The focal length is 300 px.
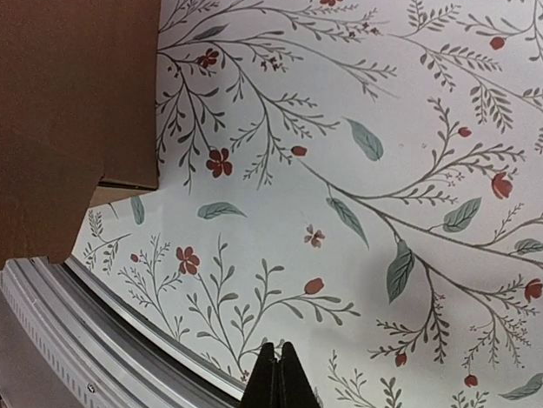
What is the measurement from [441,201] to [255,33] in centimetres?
14.6

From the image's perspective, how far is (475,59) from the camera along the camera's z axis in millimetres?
118

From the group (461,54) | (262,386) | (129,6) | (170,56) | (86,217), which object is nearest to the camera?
(262,386)

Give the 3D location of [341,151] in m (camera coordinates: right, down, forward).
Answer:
(0.035, -0.026, 0.145)

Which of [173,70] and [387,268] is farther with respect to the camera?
[173,70]

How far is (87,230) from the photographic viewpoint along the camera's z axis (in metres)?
0.218

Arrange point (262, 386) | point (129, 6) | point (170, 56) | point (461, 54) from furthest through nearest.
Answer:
point (170, 56) → point (129, 6) → point (461, 54) → point (262, 386)

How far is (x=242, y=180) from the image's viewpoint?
0.165m

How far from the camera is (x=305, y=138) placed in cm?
15.2

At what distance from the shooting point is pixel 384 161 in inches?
5.39

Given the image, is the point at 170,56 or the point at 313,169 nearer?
the point at 313,169

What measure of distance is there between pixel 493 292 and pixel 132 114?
226 mm

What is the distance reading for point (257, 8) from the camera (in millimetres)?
167

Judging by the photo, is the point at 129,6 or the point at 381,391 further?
the point at 129,6

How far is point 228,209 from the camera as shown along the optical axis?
0.549ft

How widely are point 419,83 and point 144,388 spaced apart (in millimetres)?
280

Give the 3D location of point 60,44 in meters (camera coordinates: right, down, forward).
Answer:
(-0.100, -0.075, 0.101)

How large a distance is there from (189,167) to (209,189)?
2.1 cm

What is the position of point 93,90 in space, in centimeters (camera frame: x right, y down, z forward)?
(-9.3, -5.9, 12.7)

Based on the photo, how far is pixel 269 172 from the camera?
0.521 feet

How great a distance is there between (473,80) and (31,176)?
0.206 metres

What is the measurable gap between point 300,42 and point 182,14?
107mm

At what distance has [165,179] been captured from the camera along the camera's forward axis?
18.6 cm
